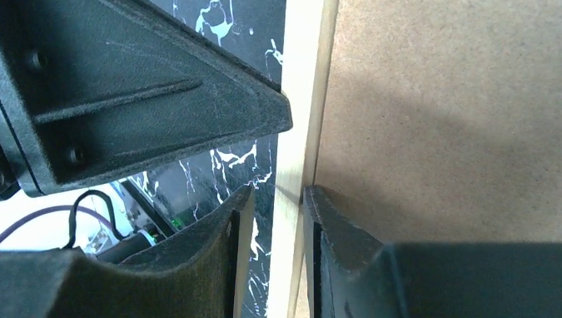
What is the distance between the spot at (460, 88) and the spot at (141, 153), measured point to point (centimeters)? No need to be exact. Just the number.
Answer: 10
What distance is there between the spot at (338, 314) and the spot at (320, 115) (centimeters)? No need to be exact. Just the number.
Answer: 8
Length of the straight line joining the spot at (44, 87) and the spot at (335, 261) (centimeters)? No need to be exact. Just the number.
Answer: 10
